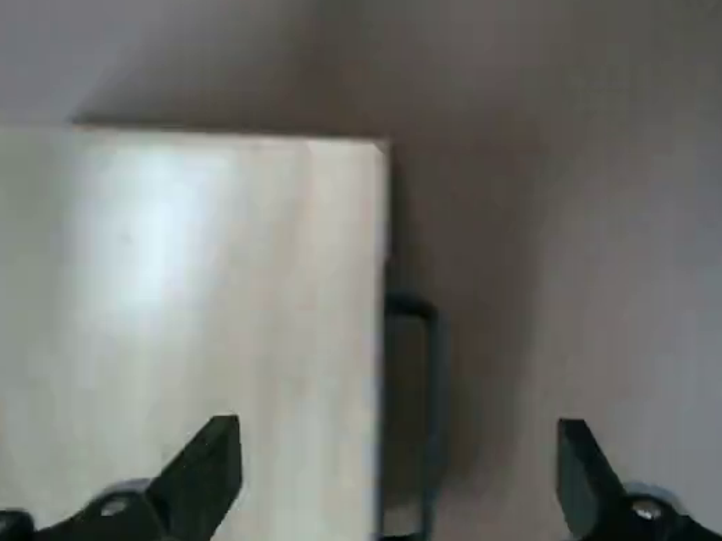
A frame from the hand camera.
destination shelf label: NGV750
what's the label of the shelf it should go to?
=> the shelf label is NGV750.
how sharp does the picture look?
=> it's pretty soft and blurry overall.
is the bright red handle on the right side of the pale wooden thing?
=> there's a handle on that side, but it's black, not bright red.
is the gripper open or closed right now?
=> it's open, with a wide gap between the two fingers.
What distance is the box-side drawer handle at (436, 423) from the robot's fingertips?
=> 14 inches
